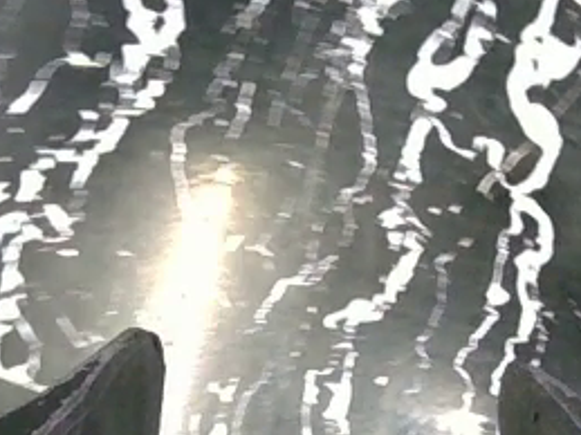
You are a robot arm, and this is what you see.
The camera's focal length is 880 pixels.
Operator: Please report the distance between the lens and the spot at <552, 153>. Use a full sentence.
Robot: From the lens, the spot at <552, 153> is about 35.1 cm away.
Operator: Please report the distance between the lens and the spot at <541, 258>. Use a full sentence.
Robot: From the lens, the spot at <541, 258> is about 35.1 cm away.
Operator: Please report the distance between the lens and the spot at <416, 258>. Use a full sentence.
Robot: From the lens, the spot at <416, 258> is about 36.3 cm away.
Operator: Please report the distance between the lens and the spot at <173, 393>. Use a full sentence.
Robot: From the lens, the spot at <173, 393> is about 38.7 cm away.
